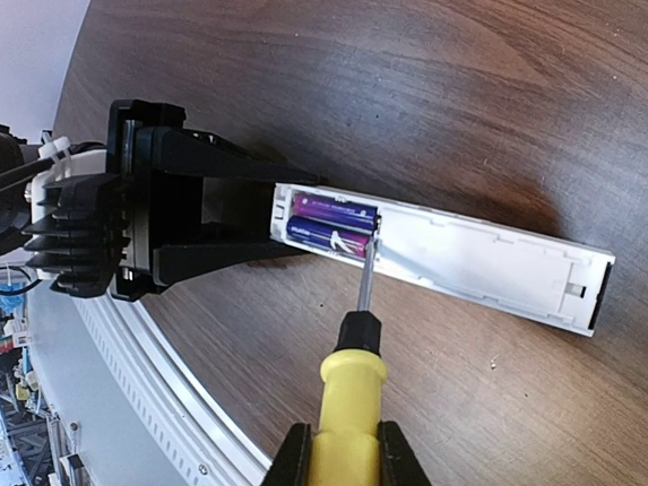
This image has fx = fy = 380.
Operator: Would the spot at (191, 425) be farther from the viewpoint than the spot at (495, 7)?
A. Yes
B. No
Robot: A
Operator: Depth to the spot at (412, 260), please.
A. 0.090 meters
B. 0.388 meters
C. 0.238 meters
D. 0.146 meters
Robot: D
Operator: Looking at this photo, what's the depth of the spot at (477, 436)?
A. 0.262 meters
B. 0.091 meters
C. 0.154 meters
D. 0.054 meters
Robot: C
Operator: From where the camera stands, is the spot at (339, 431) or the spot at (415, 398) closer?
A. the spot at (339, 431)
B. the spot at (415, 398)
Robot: A
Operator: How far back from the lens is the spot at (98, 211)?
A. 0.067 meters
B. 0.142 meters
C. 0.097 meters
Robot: C
